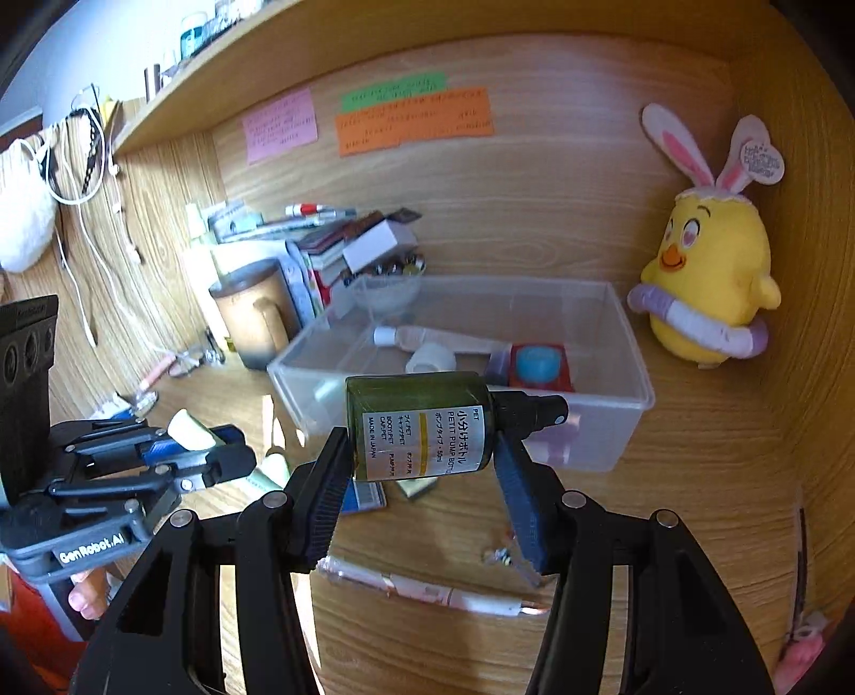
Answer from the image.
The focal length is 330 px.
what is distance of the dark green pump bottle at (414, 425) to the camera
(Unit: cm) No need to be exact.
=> 11 cm
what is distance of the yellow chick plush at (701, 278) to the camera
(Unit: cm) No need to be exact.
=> 20 cm
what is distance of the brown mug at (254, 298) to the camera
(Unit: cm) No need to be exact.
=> 31 cm
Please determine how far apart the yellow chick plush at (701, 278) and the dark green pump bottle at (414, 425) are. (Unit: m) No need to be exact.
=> 0.27 m
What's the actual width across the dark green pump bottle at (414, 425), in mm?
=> 37 mm
